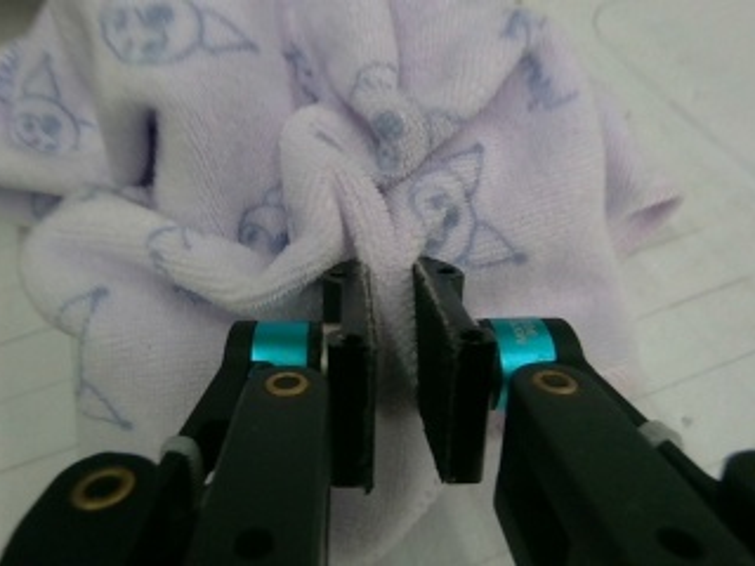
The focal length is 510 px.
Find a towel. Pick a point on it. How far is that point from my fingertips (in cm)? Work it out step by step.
Where the fingertips would meet: pixel (374, 322), depth ≈ 11.2 cm
Towel: pixel (222, 145), depth ≈ 11.8 cm
Forward = object depth - fingertip depth = 11.8 - 11.2 = 0.6 cm
Right of the fingertips ≈ -3.4 cm
Down from the fingertips ≈ -4.0 cm
Distance = sqrt(forward^2 + right^2 + down^2) = sqrt(0.6^2 + (-3.4)^2 + (-4.0)^2) = 5.3 cm
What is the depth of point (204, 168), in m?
0.118
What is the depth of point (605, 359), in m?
0.111
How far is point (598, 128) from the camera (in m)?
0.125
